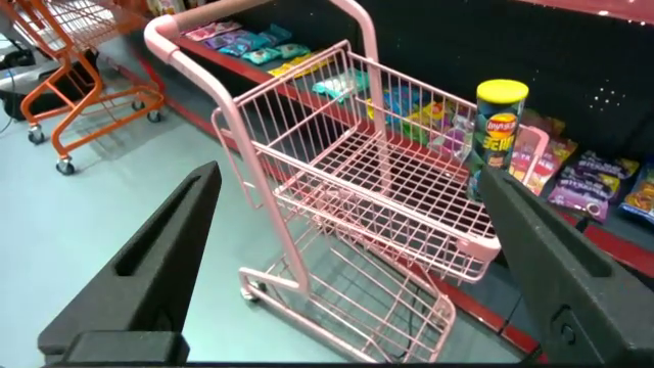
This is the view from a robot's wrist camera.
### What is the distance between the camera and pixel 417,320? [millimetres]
I'd estimate 1021 millimetres.

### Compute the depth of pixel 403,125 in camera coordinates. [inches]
Around 36.1 inches.

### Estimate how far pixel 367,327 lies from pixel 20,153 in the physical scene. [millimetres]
About 1930 millimetres apart.

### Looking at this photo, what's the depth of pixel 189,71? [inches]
I'd say 18.1 inches.

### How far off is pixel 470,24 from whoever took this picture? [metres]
0.889 metres or so.

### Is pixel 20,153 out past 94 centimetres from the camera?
yep

